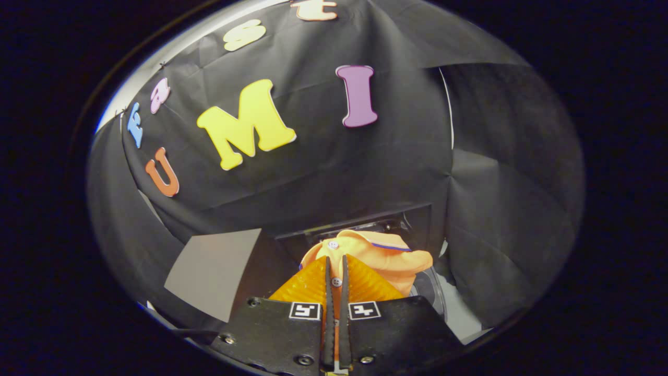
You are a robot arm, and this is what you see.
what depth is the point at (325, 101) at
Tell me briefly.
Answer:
The camera is separated from the point at (325, 101) by 44.8cm.
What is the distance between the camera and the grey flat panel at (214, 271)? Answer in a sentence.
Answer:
The camera sees the grey flat panel at (214, 271) at a depth of 24.6cm.
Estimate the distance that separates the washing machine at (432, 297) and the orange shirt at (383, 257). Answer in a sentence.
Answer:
A straight line from the washing machine at (432, 297) to the orange shirt at (383, 257) would be 35.3cm long.
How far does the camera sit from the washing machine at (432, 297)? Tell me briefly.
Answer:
The depth of the washing machine at (432, 297) is 28.5cm.
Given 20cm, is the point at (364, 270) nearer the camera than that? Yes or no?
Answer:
Yes.
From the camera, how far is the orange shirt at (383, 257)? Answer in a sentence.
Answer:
Seen from the camera, the orange shirt at (383, 257) lies at a depth of 13.3cm.
